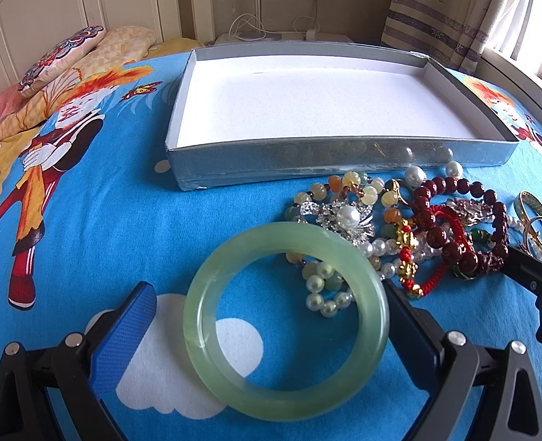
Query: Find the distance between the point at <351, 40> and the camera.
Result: 80.6 centimetres
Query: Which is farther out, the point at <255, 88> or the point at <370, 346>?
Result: the point at <255, 88>
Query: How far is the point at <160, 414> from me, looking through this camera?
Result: 8.2 centimetres
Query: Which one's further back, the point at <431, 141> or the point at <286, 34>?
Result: the point at <286, 34>
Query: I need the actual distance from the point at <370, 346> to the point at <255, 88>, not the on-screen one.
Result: 22.2 centimetres
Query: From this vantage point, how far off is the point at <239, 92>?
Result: 21.3 centimetres
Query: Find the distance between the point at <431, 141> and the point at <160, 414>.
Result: 21.1 centimetres
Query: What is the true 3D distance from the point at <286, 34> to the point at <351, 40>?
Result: 26.6 centimetres
